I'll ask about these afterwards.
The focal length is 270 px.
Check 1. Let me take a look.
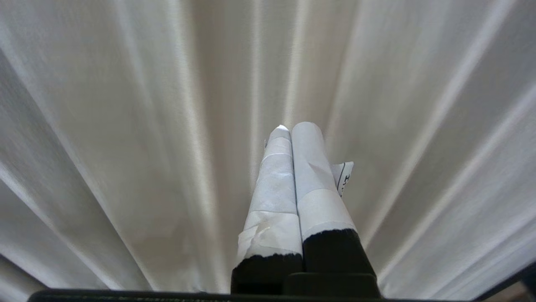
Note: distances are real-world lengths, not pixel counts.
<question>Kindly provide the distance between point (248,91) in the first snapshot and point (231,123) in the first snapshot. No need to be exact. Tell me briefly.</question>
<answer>Estimated: 0.06 m.</answer>
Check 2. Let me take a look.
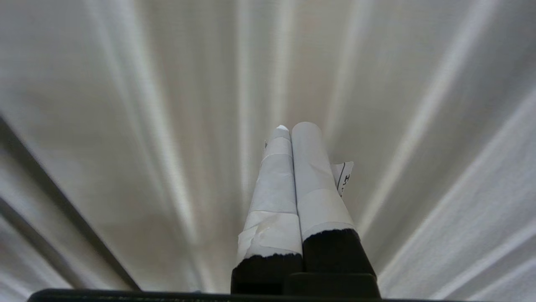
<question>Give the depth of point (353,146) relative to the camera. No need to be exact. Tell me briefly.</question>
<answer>Approximately 0.43 m.</answer>
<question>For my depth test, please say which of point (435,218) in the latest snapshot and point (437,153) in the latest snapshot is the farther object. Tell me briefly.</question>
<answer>That would be point (435,218) in the latest snapshot.</answer>
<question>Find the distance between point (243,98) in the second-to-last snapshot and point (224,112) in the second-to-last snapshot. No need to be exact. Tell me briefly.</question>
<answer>They're about 0.04 m apart.</answer>
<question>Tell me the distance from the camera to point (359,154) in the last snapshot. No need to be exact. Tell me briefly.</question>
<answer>0.44 m from the camera.</answer>
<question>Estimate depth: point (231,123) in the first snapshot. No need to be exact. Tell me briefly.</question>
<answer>It's roughly 0.43 m from the lens.</answer>
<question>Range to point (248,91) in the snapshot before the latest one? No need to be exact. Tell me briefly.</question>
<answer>Roughly 0.40 m from the viewpoint.</answer>
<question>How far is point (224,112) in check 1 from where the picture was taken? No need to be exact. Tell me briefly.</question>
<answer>Approximately 0.42 m.</answer>
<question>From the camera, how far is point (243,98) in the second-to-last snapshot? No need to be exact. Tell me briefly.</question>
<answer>The depth is 0.40 m.</answer>
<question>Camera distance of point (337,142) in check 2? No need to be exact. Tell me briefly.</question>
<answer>Roughly 0.42 m.</answer>
